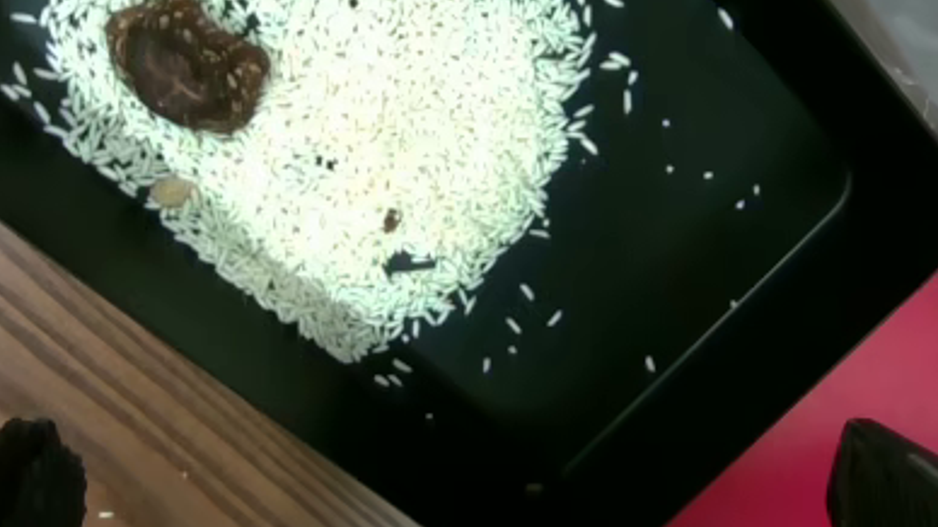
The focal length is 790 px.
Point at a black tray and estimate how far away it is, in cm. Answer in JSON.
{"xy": [726, 276], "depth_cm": 27.0}
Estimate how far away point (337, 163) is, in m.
0.238
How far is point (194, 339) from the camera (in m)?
0.218
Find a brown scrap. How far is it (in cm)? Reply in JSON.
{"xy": [194, 71], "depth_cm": 20.5}
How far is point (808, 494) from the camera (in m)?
0.301
